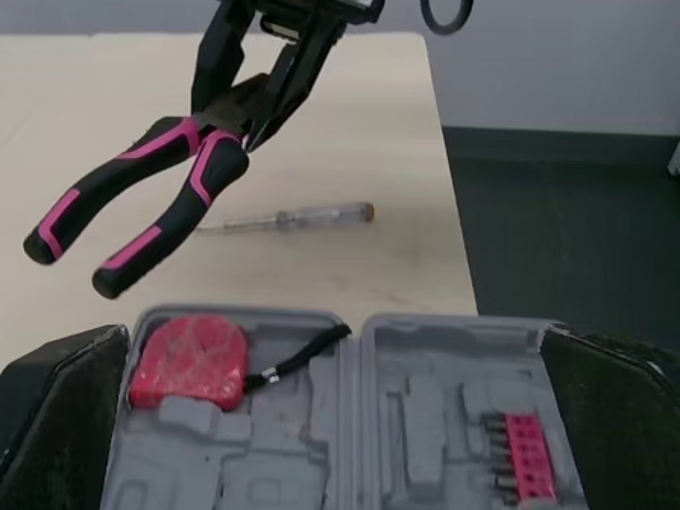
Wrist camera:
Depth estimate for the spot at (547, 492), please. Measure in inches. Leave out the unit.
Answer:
10.5
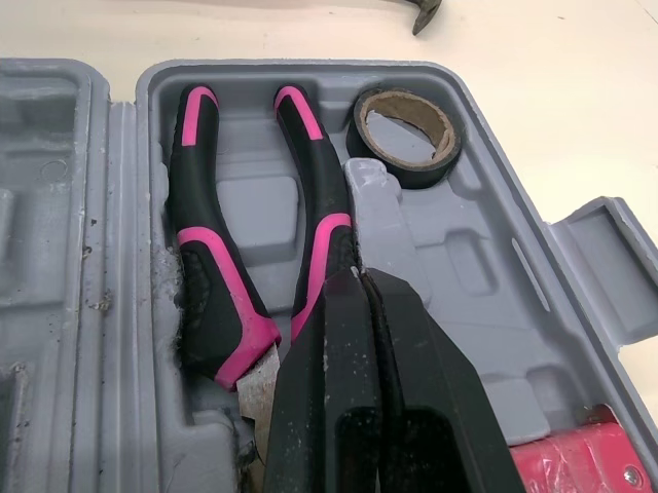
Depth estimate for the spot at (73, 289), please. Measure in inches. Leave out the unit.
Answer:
3.6
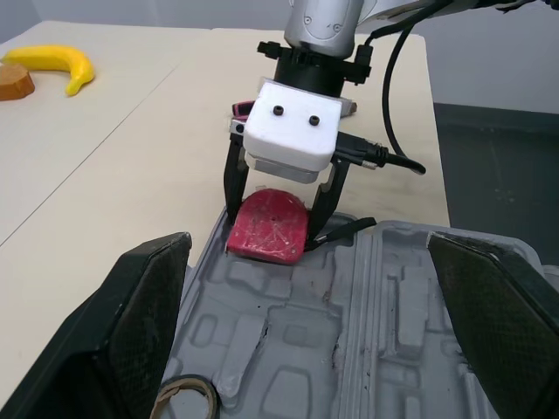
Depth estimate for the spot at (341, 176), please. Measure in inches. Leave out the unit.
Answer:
9.3
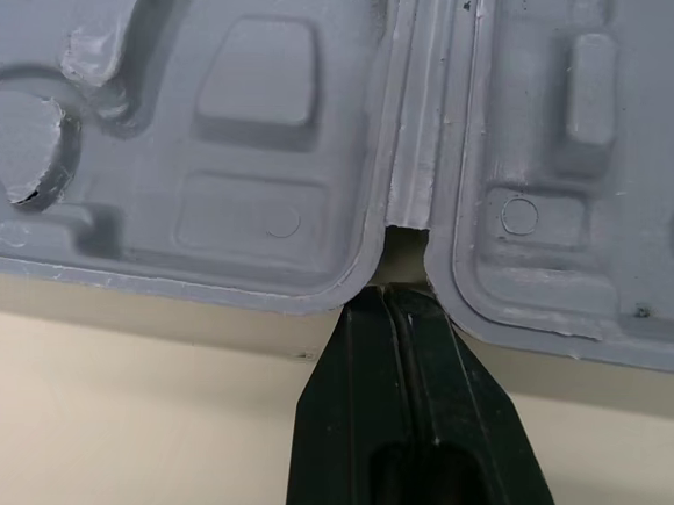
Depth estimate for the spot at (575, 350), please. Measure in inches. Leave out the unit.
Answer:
2.9
